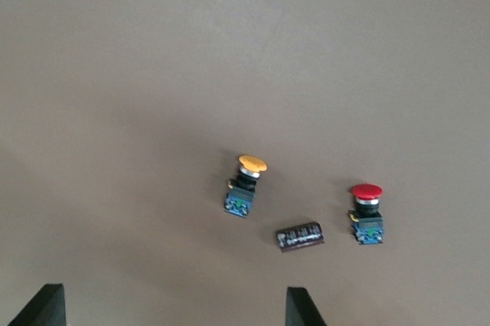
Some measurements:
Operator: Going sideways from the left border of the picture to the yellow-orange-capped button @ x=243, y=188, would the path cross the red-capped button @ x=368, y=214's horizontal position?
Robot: No.
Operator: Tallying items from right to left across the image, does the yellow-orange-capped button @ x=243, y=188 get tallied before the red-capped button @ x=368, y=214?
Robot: No.
